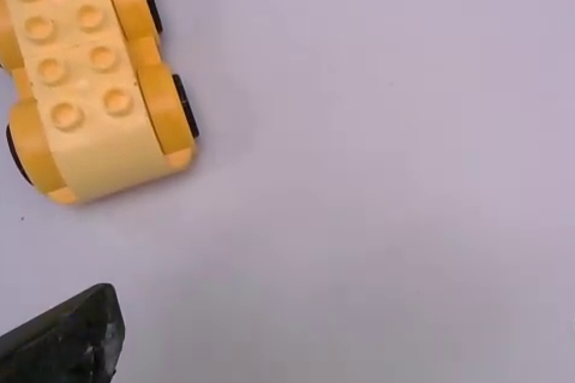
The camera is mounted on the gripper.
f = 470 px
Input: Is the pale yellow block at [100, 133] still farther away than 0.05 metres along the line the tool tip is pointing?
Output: Yes
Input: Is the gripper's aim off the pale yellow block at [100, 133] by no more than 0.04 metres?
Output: No
